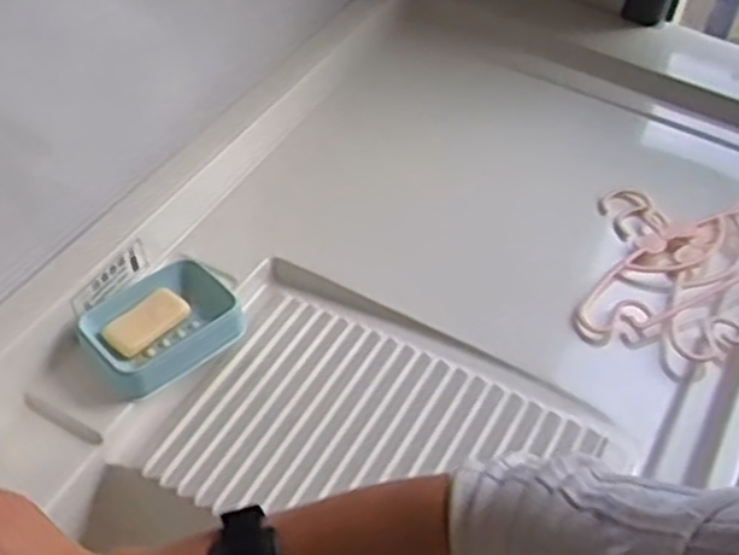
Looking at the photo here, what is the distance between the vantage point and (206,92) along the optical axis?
1373 millimetres

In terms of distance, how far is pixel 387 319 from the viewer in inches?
32.15

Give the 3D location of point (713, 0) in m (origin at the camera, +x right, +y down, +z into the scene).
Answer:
(0.501, -0.403, 1.333)

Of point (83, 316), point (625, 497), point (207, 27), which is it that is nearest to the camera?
point (625, 497)

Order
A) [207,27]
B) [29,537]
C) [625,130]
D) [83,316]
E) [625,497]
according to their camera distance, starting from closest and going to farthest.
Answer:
[625,497] < [29,537] < [83,316] < [625,130] < [207,27]

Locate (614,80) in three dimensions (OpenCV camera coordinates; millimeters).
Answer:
(278, -224, 1038)

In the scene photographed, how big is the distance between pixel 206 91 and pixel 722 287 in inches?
32.29

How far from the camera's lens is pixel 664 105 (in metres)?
1.037

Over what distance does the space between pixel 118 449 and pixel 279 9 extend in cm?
71.9

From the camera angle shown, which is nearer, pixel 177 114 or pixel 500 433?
pixel 500 433

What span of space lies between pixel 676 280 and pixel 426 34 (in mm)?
459

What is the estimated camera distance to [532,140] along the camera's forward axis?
115.9 centimetres

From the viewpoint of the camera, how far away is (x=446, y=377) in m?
0.789

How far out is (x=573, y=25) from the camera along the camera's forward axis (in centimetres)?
106.5

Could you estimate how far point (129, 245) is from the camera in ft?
2.671

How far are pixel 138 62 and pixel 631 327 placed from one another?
2.898 ft

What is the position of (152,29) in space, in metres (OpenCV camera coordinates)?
(-0.319, -0.365, 1.336)

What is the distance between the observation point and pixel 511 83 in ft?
3.591

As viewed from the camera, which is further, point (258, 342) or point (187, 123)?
point (187, 123)

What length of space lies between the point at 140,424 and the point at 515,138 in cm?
64.3

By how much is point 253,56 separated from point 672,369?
0.765 metres

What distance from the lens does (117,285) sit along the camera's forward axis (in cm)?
79.7

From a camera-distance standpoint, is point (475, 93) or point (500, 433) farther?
point (475, 93)
